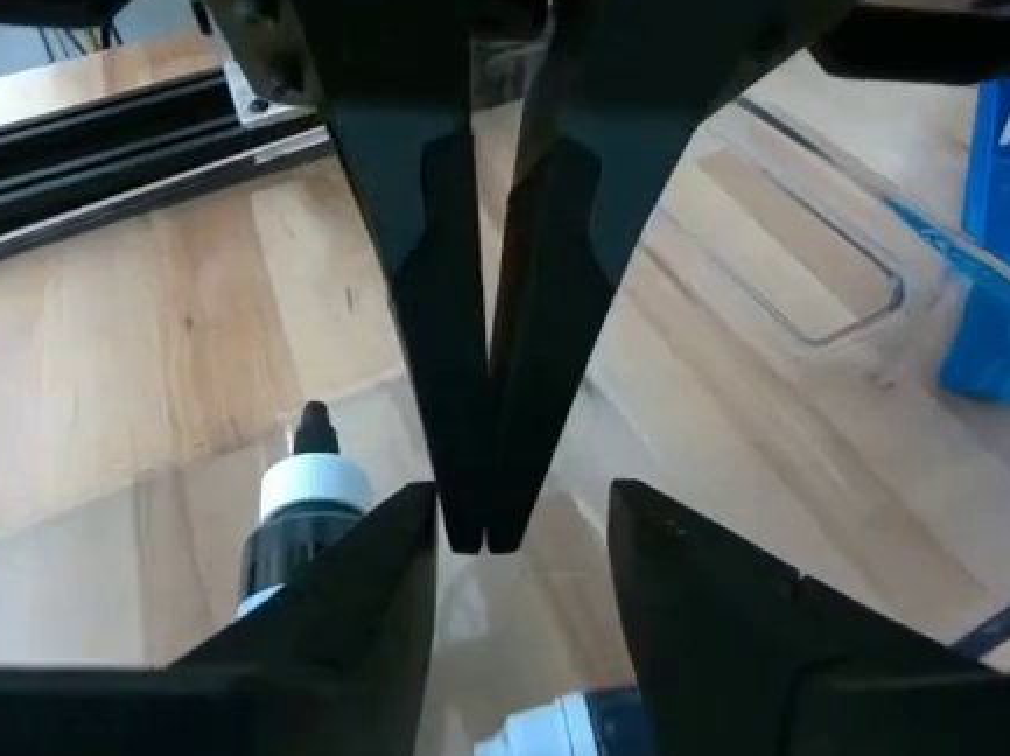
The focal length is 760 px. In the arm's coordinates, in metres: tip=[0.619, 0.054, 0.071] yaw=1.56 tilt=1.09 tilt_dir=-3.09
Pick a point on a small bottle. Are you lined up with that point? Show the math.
Small bottle: at (572, 743)
Going straight down, the gripper lands at: (531, 507)
Error right in the picture ≈ 0.003 m
Error up in the picture ≈ -0.013 m
Picture right, in the arm's axes = (cos(yaw), sin(yaw)) = (cos(1.56), sin(1.56)) = (0.011, 1.000)
Picture up, in the arm's axes = (-sin(yaw), cos(yaw)) = (-1.000, 0.011)
Move = error right × picture right + error up × picture up = 0.003 × (0.011, 1.000) + (-0.013) × (-1.000, 0.011) = (0.013, 0.003) m
Goal = tip + move = (0.619, 0.054) + (0.013, 0.003) = (0.632, 0.057) m
Distance to move = √(0.013² + 0.003²) = 0.013 m
Lined up (within 0.02 m)? 0.013 < 0.02, so yes
